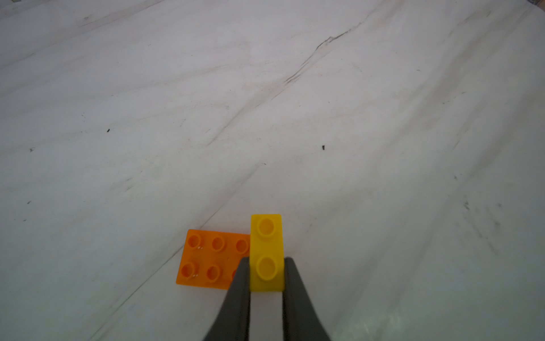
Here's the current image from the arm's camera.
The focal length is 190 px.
further back: the orange brick at (212,257) or point (308,166): point (308,166)
the yellow brick at (267,233) camera range: 8.6 centimetres
straight-line distance point (151,131) to the orange brick at (212,257): 12.9 centimetres
point (70,311) depth from viewpoint: 12.3 centimetres
which farther point (399,106) or point (166,183): point (399,106)
direct distance the yellow brick at (267,233)–point (87,272): 13.9 centimetres
nearer item, point (151,131) vs point (87,272): point (87,272)
camera range to point (362,83): 20.5 centimetres
